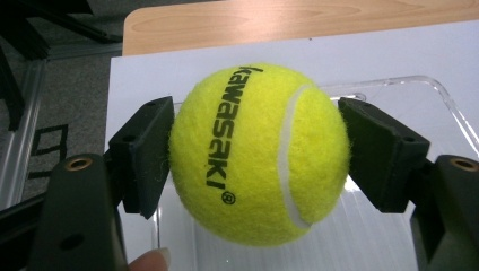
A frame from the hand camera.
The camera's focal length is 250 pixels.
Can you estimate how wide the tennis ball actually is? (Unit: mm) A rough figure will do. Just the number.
66
